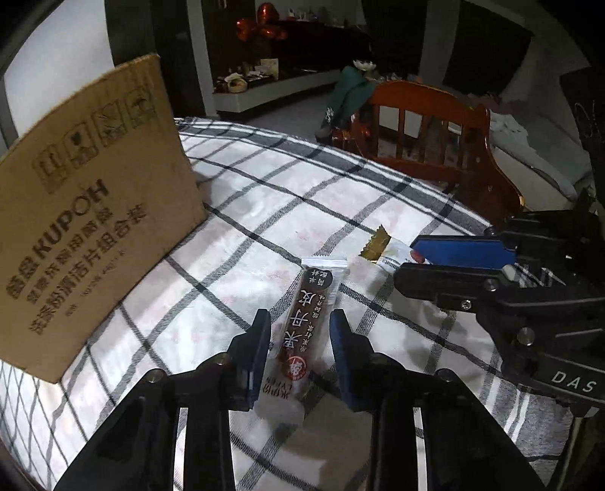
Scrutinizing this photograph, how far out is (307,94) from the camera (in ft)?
8.330

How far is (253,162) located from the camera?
25.3cm

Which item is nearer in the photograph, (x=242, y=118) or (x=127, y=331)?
(x=127, y=331)

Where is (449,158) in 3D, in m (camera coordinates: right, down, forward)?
(0.355, -0.233, 0.430)

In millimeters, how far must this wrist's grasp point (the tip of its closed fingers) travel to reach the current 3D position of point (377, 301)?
57

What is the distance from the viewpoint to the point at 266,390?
4.26 inches

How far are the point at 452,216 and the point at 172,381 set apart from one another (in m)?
0.255

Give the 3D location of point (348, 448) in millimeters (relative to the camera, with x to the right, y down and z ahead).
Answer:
(27, 107, 95)

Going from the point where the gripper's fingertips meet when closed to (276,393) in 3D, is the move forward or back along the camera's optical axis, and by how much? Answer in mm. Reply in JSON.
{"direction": "back", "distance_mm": 24}

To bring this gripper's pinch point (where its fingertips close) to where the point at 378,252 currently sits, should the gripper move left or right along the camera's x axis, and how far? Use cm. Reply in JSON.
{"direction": "right", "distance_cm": 4.0}

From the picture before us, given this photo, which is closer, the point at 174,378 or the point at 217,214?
the point at 174,378

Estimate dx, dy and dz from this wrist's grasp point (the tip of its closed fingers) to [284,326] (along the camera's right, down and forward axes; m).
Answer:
(-0.009, 0.006, 0.002)

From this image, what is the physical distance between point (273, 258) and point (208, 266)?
0.167ft

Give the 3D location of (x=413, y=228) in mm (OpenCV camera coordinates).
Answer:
(101, -25, 188)

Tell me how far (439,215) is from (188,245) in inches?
9.32

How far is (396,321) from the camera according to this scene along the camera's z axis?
0.141 metres

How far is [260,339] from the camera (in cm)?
9.3

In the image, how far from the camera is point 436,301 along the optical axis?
8.6 centimetres

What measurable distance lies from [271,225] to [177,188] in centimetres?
8.3

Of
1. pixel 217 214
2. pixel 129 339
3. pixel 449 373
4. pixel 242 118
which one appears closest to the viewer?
pixel 449 373

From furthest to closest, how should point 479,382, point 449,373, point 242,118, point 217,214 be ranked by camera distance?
1. point 242,118
2. point 217,214
3. point 479,382
4. point 449,373

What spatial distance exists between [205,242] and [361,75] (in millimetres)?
404

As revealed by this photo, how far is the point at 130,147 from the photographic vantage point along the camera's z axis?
3.98 inches

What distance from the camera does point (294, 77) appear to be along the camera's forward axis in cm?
205.3

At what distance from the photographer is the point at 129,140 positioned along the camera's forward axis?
0.322 ft

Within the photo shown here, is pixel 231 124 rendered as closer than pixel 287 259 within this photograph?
No

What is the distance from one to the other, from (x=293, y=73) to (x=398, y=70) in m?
1.495
